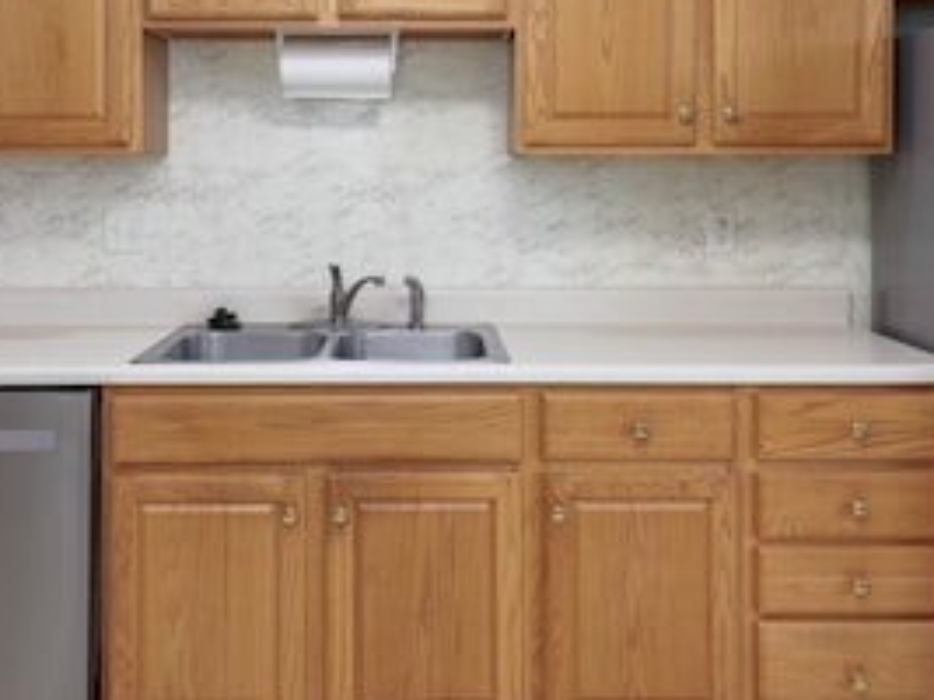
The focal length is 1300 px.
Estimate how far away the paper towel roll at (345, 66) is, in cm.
326.0
